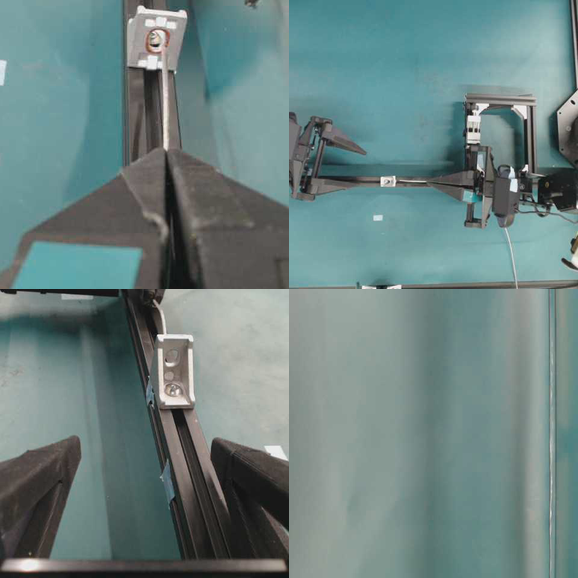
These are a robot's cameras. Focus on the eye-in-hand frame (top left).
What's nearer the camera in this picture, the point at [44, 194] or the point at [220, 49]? The point at [44, 194].
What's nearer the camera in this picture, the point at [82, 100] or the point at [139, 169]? The point at [139, 169].
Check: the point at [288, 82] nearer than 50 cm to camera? Yes.
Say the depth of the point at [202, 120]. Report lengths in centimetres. 26.3 cm.
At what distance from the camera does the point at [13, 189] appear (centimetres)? 22.0 cm.
